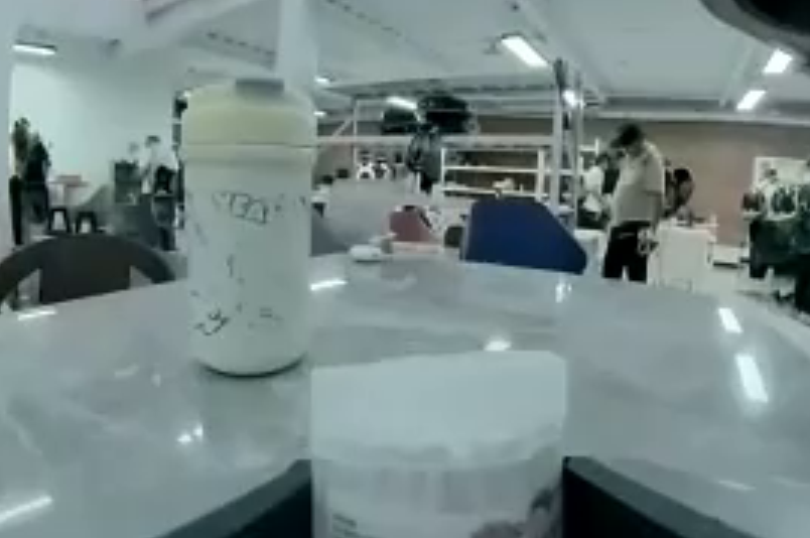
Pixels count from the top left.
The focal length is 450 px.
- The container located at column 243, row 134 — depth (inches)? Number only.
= 9.8
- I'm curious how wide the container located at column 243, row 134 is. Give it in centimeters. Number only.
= 7.9
